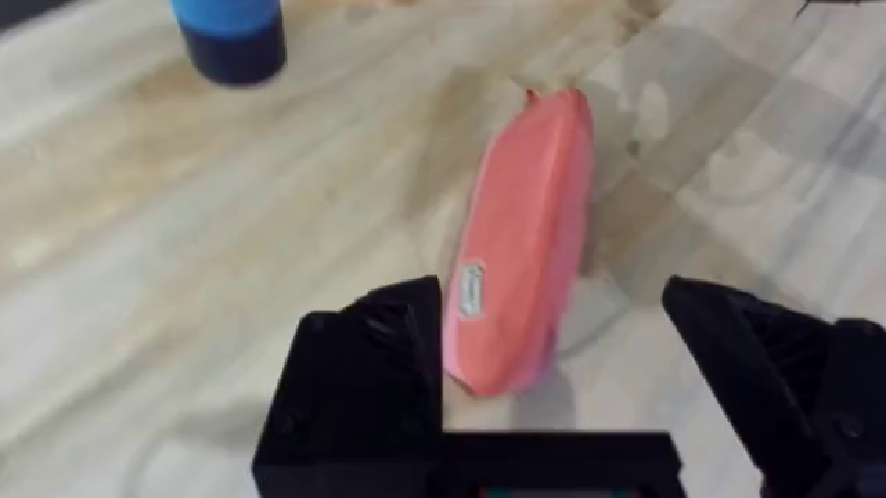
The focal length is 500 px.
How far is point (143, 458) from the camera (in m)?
0.30
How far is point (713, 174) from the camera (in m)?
0.46
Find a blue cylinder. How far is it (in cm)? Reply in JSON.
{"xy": [231, 28], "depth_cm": 34.8}
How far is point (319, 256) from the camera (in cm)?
36.3
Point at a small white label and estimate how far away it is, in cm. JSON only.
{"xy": [472, 271], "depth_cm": 34.0}
